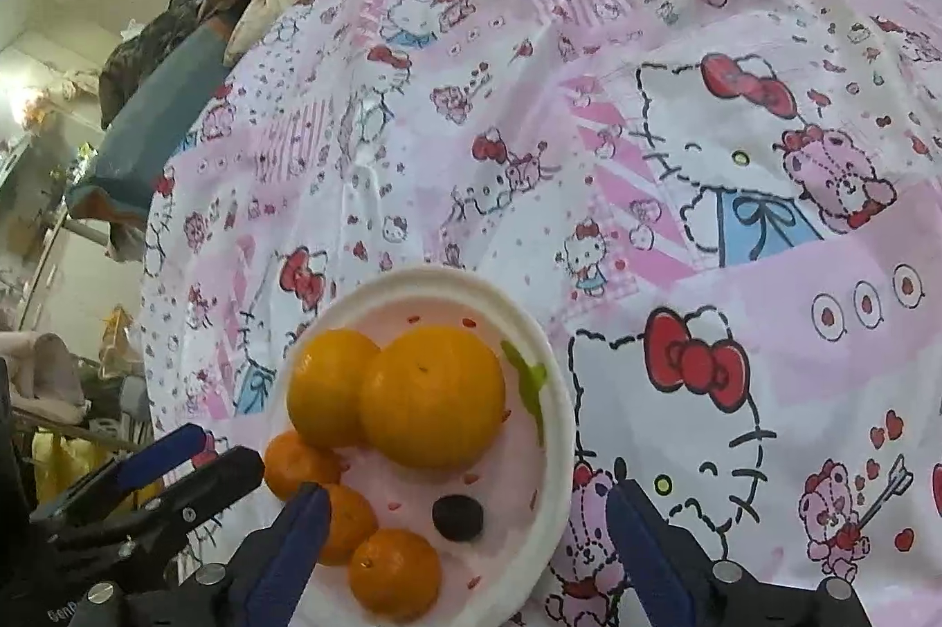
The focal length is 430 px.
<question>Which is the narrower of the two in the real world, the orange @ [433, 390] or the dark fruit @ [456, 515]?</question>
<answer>the dark fruit</answer>
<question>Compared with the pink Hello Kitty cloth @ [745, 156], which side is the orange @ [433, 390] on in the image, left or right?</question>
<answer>left</answer>
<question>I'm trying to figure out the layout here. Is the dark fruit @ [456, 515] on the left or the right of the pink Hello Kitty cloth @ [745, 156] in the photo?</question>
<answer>left</answer>
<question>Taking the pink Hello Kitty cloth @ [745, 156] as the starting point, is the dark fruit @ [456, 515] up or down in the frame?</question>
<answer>down</answer>
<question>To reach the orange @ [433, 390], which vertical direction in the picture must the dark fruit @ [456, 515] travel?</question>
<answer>up</answer>
